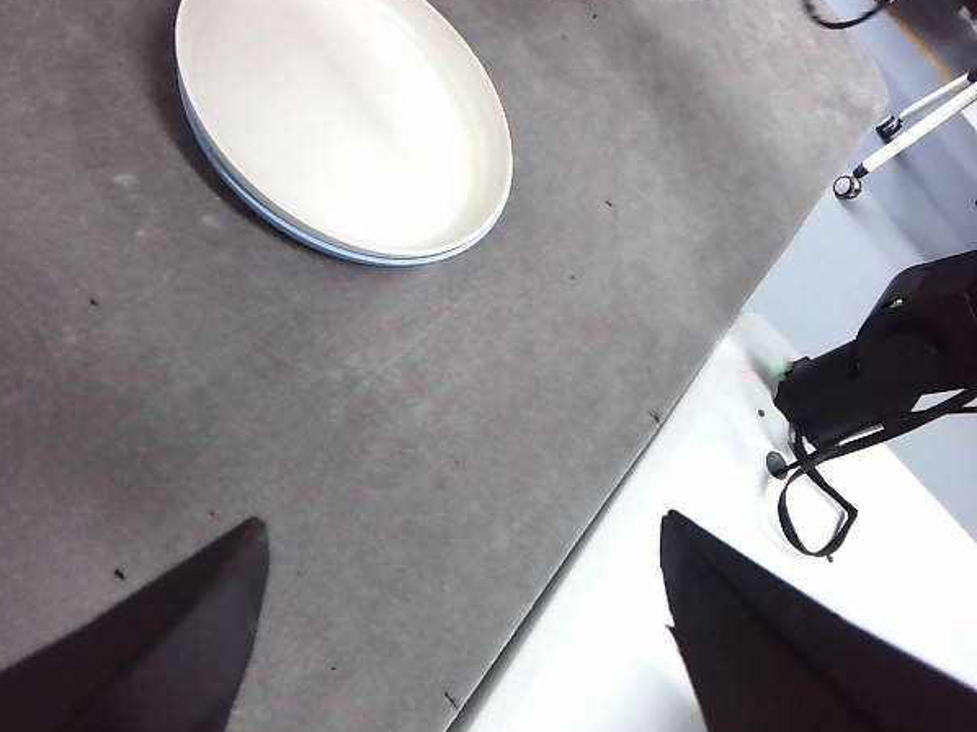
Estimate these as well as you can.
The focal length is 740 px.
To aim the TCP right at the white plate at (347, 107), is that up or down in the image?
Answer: up
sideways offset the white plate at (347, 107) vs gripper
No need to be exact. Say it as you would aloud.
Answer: left seven centimetres
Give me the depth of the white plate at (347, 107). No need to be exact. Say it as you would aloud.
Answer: forty-five centimetres
